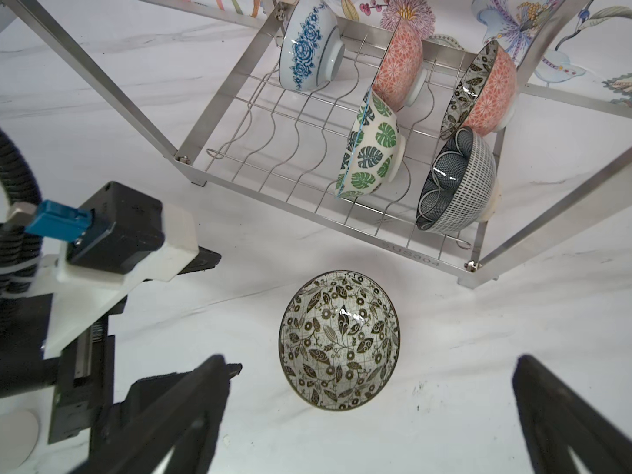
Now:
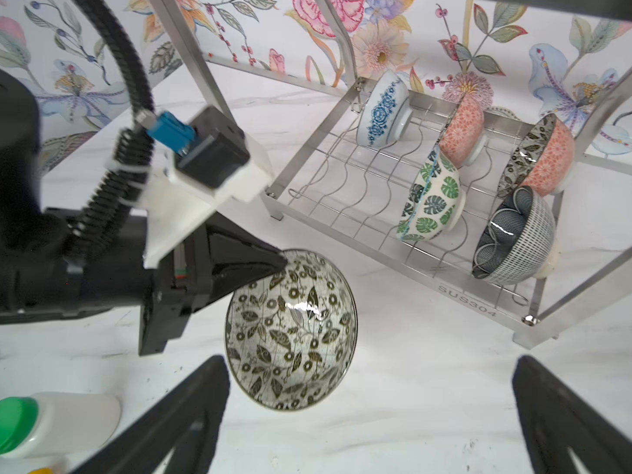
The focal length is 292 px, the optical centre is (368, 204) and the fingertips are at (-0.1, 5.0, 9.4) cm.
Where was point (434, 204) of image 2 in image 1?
[369, 156]
